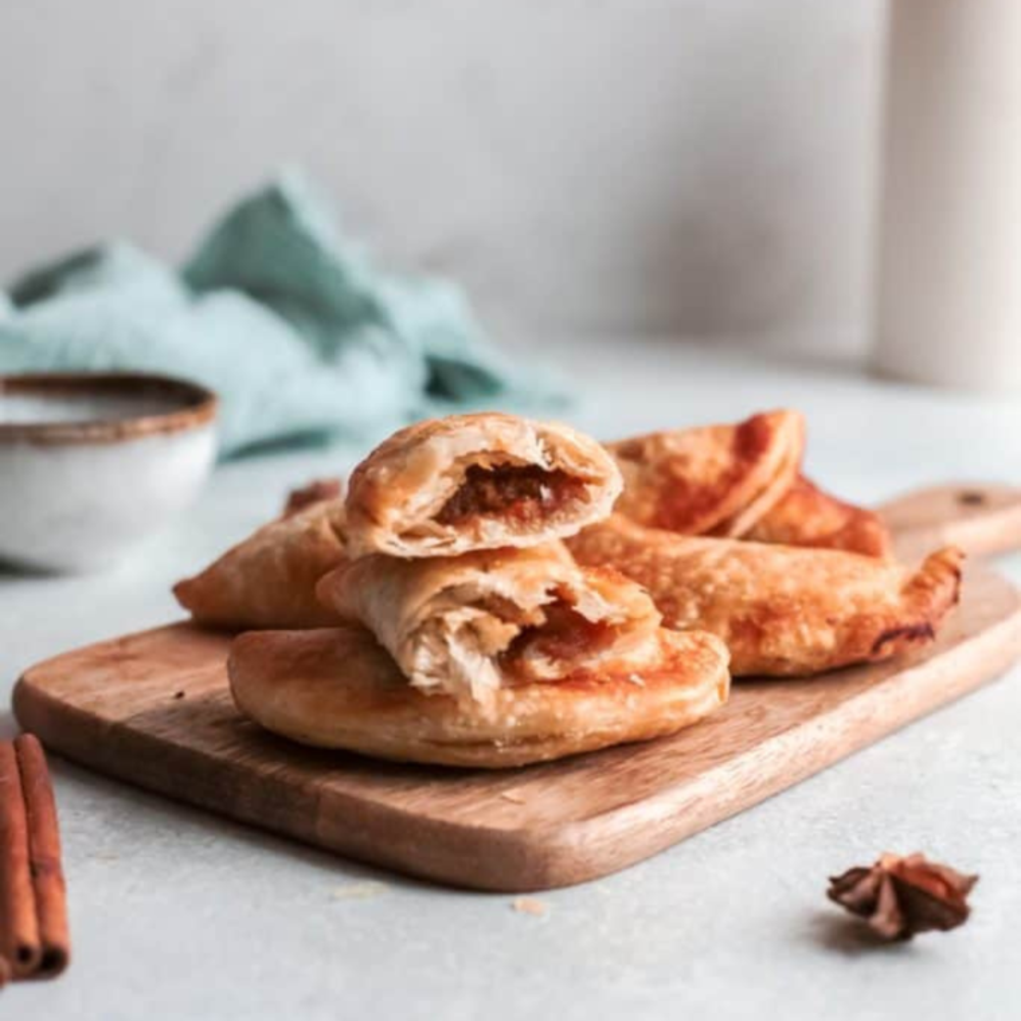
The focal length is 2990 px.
- Quick one: depth of the cinnamon stick at (45, 857) in m? Just the number.
= 0.589
- What would a ruler say the star anise pod at (904, 895) is, lengthwise in m? Just the number.
= 0.027
- Work out how long the hand pie at (450, 727) is. Answer in m. Just the number.
= 0.101
